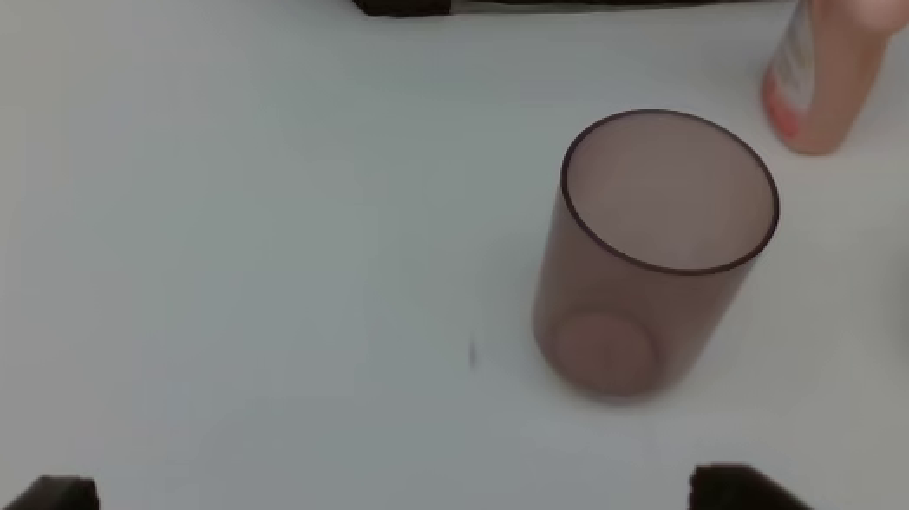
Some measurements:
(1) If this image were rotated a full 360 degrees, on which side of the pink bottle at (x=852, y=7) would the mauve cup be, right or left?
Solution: left
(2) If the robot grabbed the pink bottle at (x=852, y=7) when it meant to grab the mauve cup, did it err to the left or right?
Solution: right
